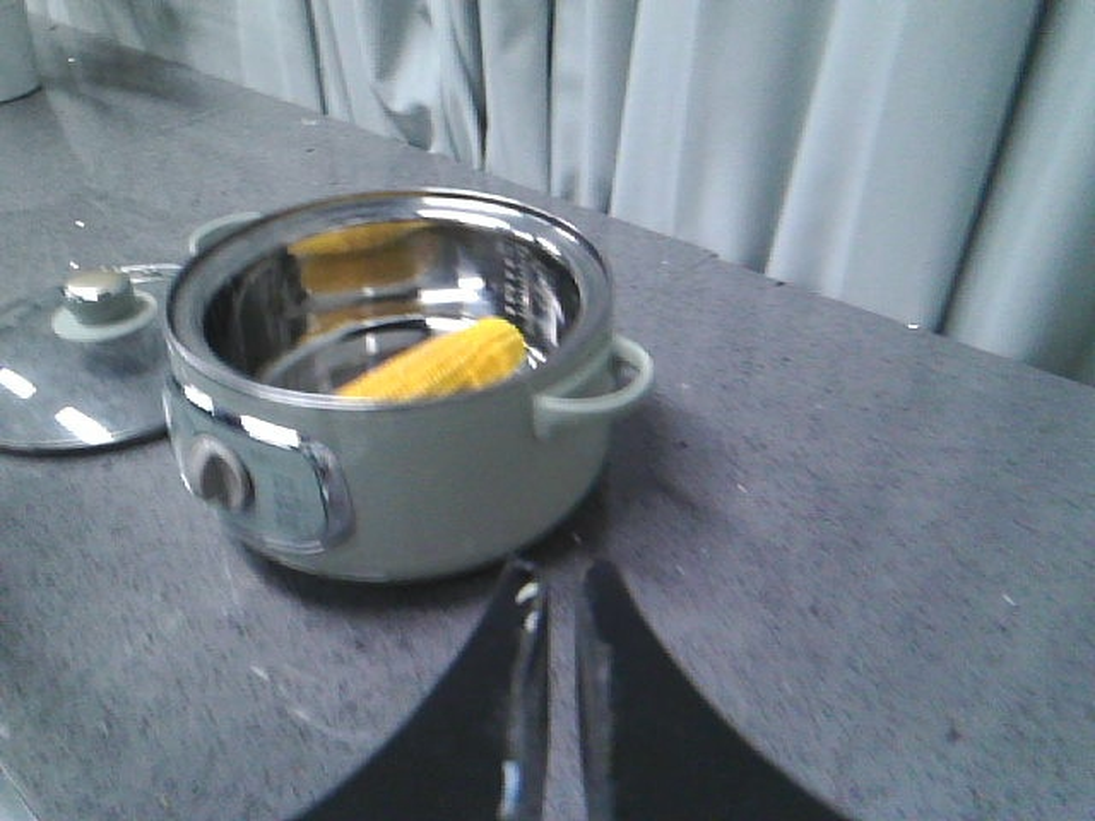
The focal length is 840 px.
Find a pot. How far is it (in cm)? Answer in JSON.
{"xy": [336, 486], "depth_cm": 37.6}
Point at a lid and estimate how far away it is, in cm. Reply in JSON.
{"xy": [81, 342], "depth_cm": 57.9}
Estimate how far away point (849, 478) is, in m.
0.531
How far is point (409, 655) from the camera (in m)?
0.417
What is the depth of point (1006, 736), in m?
0.389
